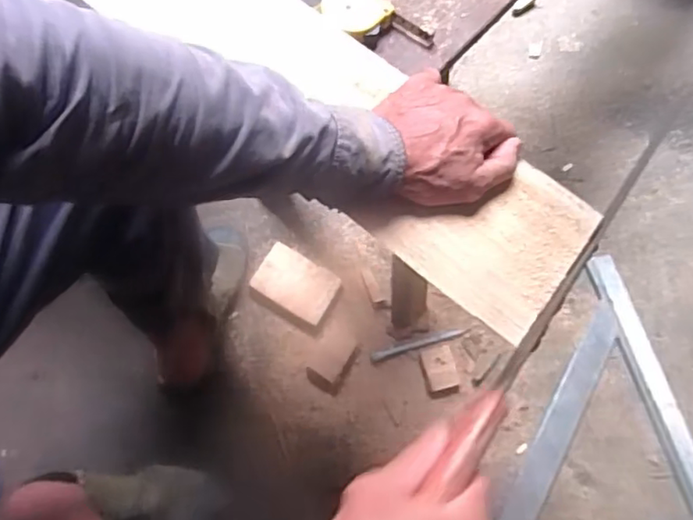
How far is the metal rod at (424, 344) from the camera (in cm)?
88.4
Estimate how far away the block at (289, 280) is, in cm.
90.1
